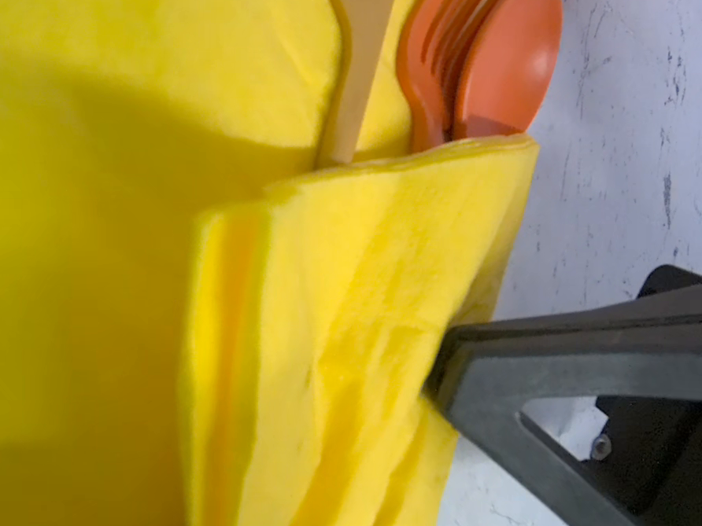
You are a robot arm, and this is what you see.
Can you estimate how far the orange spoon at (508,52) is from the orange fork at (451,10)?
about 1.9 centimeters

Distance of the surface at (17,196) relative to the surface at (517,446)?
about 10.1 centimeters

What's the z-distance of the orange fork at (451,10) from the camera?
about 12.8 centimeters

